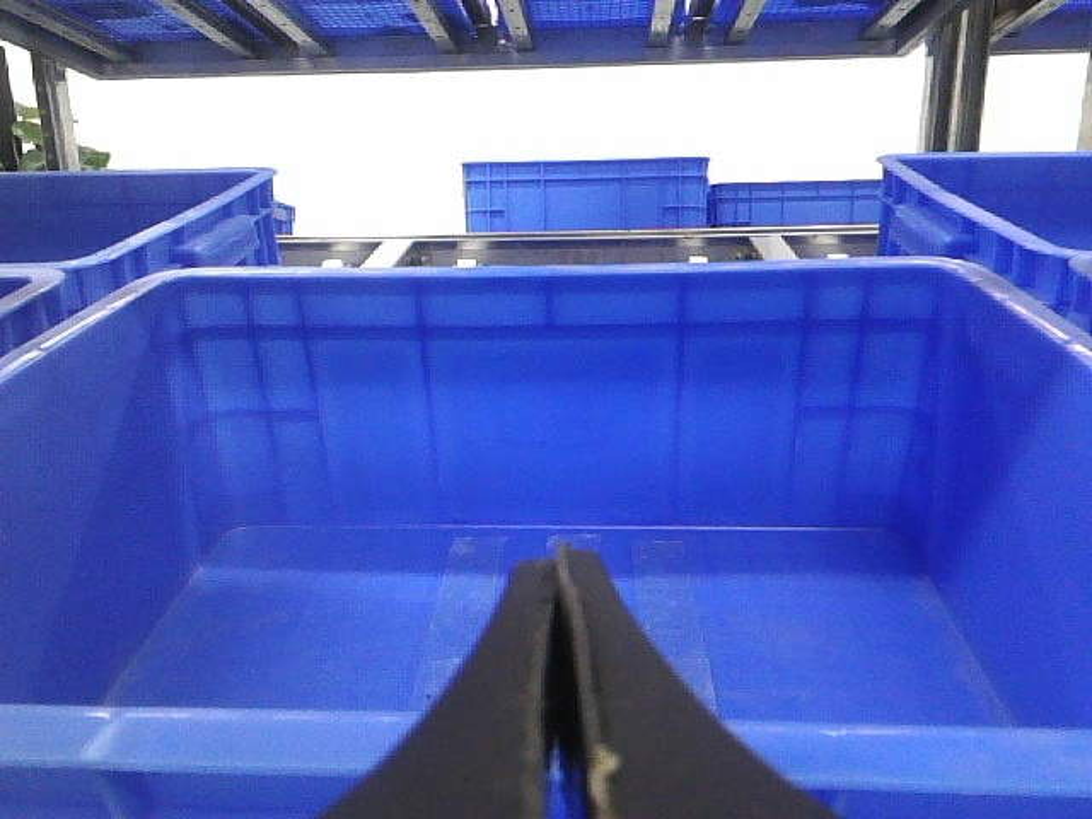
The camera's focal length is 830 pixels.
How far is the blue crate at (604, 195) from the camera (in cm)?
133.3
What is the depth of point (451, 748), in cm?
7.1
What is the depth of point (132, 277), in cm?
50.1
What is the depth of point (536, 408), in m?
0.454
